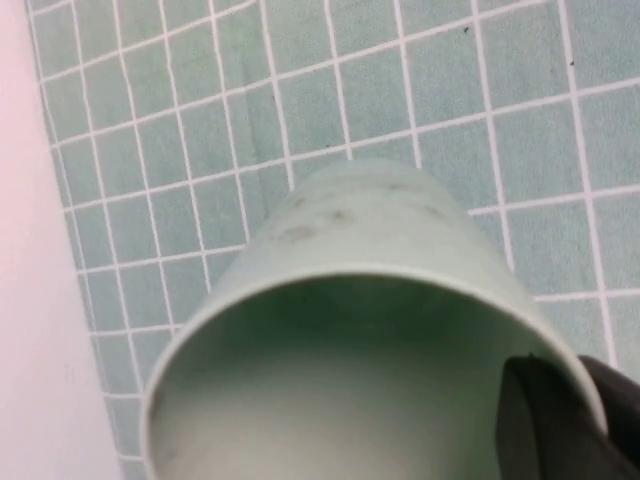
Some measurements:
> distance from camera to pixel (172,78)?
The camera sees pixel (172,78) at a depth of 0.406 m.
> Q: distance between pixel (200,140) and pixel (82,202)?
The Euclidean distance from pixel (200,140) to pixel (82,202) measures 0.122 m.
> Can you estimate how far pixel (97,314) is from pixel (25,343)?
Going straight from pixel (25,343) to pixel (97,314) covers 0.055 m.
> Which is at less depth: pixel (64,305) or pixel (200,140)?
Looking at pixel (64,305) and pixel (200,140), the camera sits closer to pixel (200,140).
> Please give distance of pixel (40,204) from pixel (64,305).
Straight-line distance, pixel (40,204) to pixel (64,305): 0.078 m.
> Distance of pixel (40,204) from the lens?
From the viewpoint of this photo, pixel (40,204) is 0.454 m away.
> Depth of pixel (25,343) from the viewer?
The distance between the lens and pixel (25,343) is 0.428 m.
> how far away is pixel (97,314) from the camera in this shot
Relative to the camera, pixel (97,314) sits at a depth of 0.465 m.
